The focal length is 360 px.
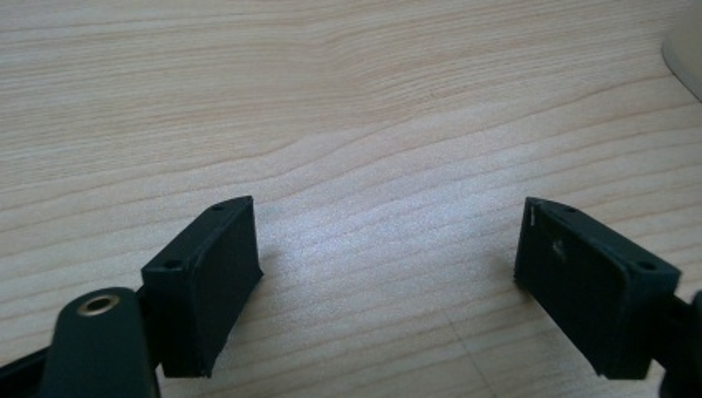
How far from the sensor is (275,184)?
0.117 meters

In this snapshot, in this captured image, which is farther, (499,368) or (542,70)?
(542,70)

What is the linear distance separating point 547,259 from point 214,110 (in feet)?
0.385

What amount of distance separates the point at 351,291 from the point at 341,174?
0.126 ft

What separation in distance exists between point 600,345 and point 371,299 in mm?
53

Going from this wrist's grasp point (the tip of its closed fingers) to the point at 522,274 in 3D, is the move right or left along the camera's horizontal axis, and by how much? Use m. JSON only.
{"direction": "right", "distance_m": 0.037}

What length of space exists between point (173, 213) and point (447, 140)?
0.094 m

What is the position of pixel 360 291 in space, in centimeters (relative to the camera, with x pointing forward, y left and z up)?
(10.1, -0.2, -2.6)

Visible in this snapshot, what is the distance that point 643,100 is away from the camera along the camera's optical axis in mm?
136

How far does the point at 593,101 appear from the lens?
0.135 meters

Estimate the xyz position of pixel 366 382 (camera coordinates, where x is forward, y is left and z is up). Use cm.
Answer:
(9.0, -0.4, -4.6)

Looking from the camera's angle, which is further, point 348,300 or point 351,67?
point 351,67

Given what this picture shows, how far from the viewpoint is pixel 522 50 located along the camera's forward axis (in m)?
0.149

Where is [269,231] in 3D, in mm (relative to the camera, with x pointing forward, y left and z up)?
(109, 25, -10)

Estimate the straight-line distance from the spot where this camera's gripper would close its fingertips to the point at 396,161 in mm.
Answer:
23

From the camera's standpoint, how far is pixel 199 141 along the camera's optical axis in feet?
0.412

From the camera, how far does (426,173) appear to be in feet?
0.392

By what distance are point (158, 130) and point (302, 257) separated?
0.073m

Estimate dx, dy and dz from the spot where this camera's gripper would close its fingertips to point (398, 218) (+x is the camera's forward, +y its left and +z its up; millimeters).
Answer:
(-2, -5, 2)

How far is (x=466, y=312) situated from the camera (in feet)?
0.322

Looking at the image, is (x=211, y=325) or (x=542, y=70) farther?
(x=542, y=70)

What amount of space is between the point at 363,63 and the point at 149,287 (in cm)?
11.5

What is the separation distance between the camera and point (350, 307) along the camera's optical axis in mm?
99

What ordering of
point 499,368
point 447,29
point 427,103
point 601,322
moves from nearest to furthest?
point 601,322 < point 499,368 < point 427,103 < point 447,29

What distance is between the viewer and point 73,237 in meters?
0.108

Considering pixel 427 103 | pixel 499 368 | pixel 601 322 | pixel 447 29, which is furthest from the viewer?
pixel 447 29

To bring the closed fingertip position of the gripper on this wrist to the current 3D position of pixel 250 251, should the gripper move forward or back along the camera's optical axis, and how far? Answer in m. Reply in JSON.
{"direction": "back", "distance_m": 0.027}
